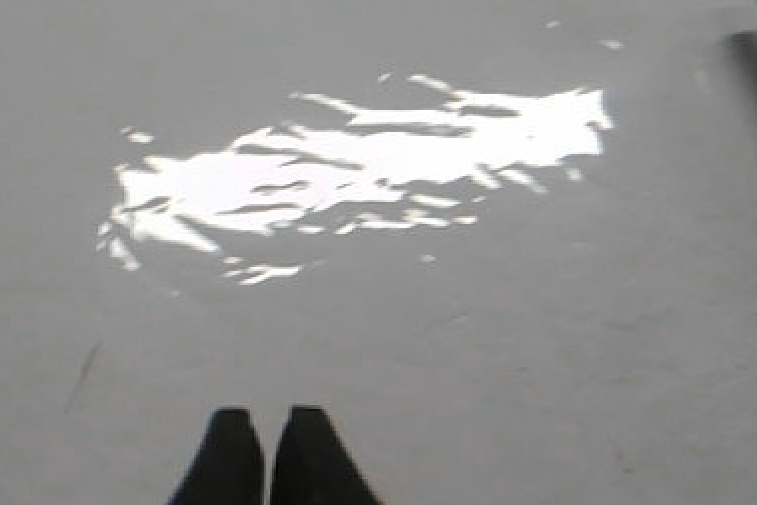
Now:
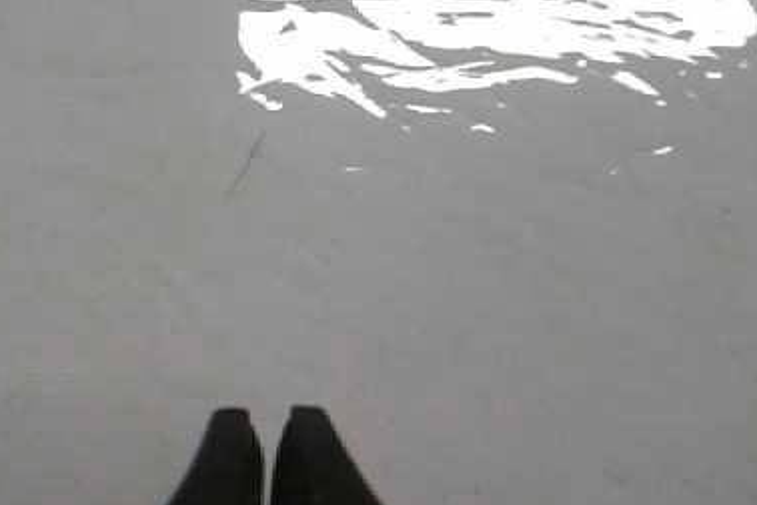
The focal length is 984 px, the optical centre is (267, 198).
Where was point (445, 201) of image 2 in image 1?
[273, 390]
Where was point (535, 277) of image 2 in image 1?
[362, 453]
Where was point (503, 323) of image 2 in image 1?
hidden
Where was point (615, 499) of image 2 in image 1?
out of view
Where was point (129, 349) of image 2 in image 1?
out of view
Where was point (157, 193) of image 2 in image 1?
out of view
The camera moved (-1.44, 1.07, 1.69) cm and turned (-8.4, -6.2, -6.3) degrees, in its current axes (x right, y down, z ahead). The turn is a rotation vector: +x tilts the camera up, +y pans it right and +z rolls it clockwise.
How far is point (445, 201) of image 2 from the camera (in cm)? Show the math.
In image 1: (273, 390)
Lens distortion: small
With the camera's turn undone = (273, 390) rotated by (8.4, 6.2, 6.3) degrees = (366, 250)
Parallax in x = 366 − 445 = -79 px
Pixels from centre = 366 − 267 = 99 px
Depth = (focal length × move right − pixels from centre × move ahead) ÷ parallax = (984 × (-1.44) − 99 × 1.69) ÷ (-79) = (-1416.96 − 167.31) ÷ (-79) = -1584.27 ÷ (-79) = 20.1 cm
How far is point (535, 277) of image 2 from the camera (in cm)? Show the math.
In image 1: (362, 453)
Lens distortion: small
With the camera's turn undone = (362, 453) rotated by (8.4, 6.2, 6.3) degrees = (446, 321)
Parallax in x = 446 − 535 = -89 px
Pixels from centre = 446 − 267 = 179 px
Depth = (focal length × move right − pixels from centre × move ahead) ÷ parallax = (984 × (-1.44) − 179 × 1.69) ÷ (-89) = (-1416.96 − 302.51) ÷ (-89) = -1719.47 ÷ (-89) = 19.3 cm
